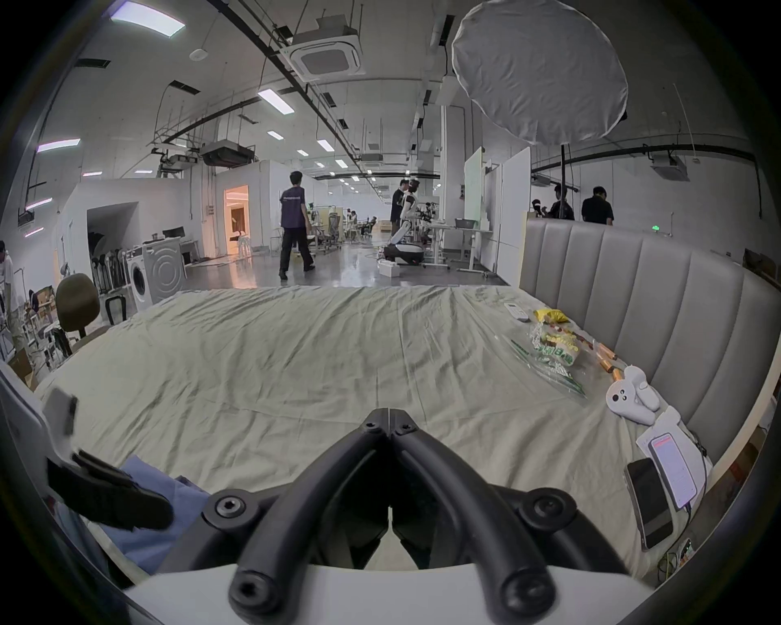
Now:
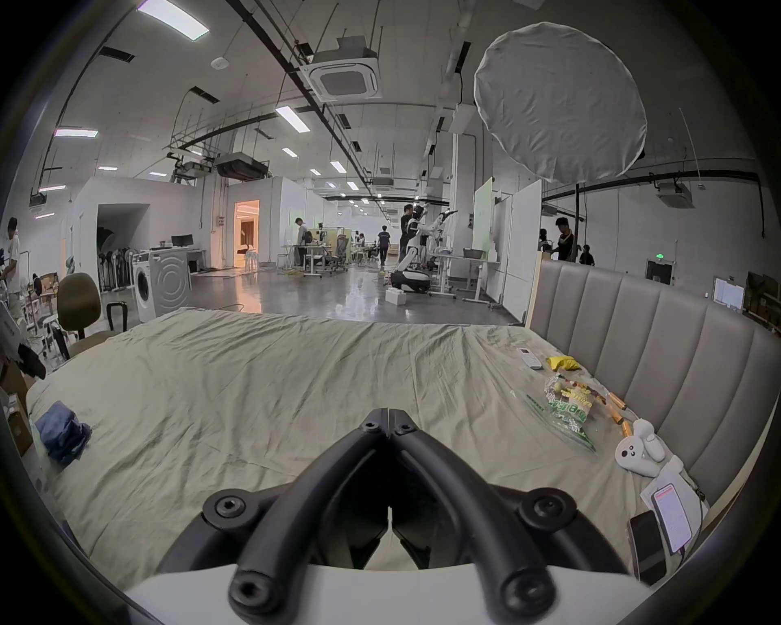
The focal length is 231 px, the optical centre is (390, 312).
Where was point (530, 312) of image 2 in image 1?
[519, 272]
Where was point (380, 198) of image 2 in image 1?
[370, 174]
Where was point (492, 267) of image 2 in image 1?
[485, 237]
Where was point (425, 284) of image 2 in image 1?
[419, 256]
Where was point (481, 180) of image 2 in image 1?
[471, 151]
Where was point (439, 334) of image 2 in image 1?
[427, 293]
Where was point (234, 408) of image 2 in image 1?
[229, 365]
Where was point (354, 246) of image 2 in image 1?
[347, 224]
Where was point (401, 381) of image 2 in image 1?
[388, 332]
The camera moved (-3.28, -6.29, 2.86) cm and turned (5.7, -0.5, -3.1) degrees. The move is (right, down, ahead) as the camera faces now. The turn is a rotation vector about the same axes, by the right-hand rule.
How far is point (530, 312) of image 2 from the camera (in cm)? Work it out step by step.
In image 1: (519, 272)
Lens distortion: too large to triangulate
Depth by eye ~ 99.9 cm
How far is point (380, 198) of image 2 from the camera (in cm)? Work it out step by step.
In image 1: (370, 174)
Lens distortion: too large to triangulate
Depth by eye ~ 690.7 cm
